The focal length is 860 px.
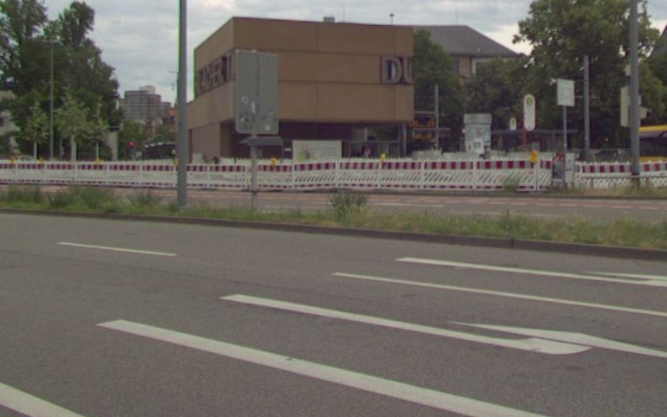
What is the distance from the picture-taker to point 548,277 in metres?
9.17

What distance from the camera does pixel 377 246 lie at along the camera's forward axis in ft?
40.8

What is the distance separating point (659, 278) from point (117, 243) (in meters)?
8.62

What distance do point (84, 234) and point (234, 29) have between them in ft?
83.9

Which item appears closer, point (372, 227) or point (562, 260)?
point (562, 260)

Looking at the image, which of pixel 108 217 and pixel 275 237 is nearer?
pixel 275 237

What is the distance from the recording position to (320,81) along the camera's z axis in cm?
4144

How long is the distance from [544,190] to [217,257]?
1600 centimetres

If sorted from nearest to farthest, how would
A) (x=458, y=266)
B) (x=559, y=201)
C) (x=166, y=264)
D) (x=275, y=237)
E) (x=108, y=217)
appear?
1. (x=458, y=266)
2. (x=166, y=264)
3. (x=275, y=237)
4. (x=108, y=217)
5. (x=559, y=201)

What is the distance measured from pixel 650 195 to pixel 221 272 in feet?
61.1

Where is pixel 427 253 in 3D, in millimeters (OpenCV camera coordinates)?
(1286, 577, 11594)

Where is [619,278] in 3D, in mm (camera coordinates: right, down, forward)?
(3044, 721, 9039)

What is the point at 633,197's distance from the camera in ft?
84.1

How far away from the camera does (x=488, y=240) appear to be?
11.9 metres

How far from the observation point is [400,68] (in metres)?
42.7

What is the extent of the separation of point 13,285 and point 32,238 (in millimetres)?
5658

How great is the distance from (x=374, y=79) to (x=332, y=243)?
2979cm

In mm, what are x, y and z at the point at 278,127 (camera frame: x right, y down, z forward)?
(-1134, -1660, 18135)

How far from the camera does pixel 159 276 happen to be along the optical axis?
10293 mm

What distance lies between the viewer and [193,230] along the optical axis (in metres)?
16.0

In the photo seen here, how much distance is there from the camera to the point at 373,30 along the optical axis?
42.1 meters

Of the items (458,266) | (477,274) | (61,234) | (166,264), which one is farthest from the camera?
(61,234)

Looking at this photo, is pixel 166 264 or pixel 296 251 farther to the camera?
pixel 296 251
